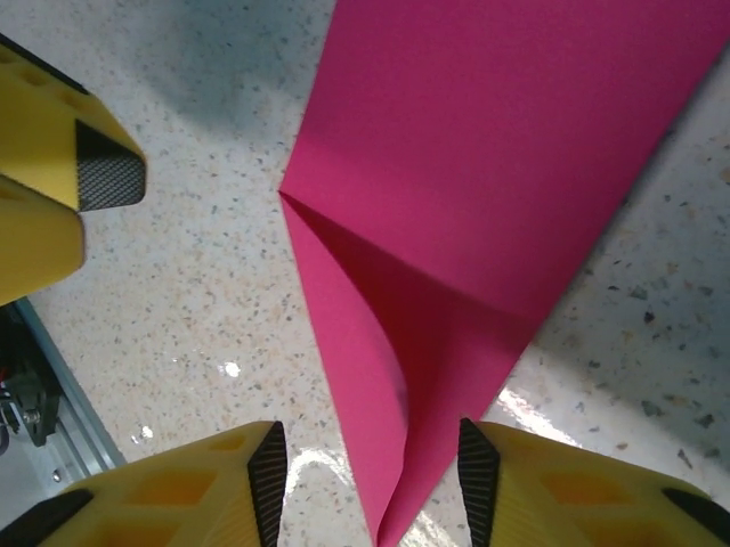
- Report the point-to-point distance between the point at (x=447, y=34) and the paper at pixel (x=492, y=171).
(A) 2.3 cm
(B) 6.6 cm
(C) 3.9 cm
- C
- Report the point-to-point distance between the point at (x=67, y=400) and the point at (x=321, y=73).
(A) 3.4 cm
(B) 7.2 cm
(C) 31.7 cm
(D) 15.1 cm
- C
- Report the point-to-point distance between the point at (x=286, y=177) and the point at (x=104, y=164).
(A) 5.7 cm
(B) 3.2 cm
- A
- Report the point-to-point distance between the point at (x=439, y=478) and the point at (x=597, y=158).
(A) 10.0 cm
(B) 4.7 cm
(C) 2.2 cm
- A
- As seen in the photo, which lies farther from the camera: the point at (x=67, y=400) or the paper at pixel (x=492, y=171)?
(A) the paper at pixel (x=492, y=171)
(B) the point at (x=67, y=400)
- B
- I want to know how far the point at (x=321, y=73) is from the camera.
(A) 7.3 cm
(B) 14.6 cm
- B
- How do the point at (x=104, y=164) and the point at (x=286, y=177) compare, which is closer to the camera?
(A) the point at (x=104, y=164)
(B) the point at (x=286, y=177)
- A
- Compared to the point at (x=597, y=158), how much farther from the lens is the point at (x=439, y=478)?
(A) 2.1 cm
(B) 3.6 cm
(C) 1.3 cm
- B
